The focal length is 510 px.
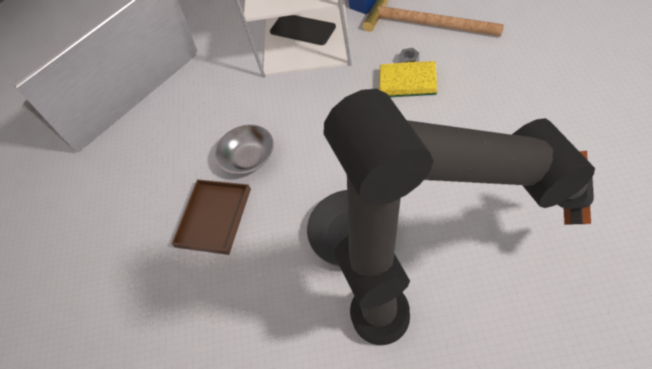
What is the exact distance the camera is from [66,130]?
1.02m

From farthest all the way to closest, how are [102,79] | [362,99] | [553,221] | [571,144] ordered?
[102,79] → [553,221] → [571,144] → [362,99]

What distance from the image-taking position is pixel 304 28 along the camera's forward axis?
116.7 centimetres

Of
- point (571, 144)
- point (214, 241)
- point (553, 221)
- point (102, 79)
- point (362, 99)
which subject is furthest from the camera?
point (102, 79)

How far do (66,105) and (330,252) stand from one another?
0.59m

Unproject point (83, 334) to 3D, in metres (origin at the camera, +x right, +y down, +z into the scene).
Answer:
(-0.410, 0.254, 0.856)

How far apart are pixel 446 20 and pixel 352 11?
0.23 meters

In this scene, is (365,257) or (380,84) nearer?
(365,257)

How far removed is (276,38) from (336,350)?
2.382 feet

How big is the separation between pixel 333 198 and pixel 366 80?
30.7 centimetres

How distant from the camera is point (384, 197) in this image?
0.44 m

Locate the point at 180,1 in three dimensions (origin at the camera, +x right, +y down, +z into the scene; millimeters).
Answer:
(-380, -478, 1322)

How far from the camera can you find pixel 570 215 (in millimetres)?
697

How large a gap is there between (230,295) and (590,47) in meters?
0.85

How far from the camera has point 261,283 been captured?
0.86m

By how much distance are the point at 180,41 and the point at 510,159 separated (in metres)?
0.86

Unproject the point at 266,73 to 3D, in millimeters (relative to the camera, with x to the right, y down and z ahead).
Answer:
(-131, -245, 1119)

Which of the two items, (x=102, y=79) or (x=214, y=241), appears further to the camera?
(x=102, y=79)

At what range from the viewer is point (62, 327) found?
87.0 centimetres

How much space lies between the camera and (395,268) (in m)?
0.60

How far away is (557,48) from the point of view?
40.83 inches

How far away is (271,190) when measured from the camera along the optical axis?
0.96 meters
